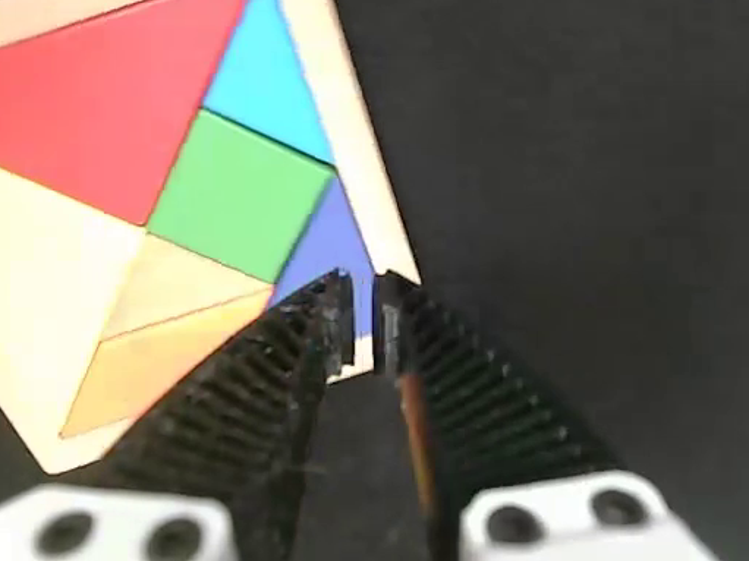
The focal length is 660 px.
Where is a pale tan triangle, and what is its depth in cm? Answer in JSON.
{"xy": [172, 280], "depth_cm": 18.3}
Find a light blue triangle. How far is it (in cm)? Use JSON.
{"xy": [257, 90], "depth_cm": 16.9}
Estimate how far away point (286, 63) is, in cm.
16.7
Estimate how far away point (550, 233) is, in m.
0.20
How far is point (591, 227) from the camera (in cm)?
19.6
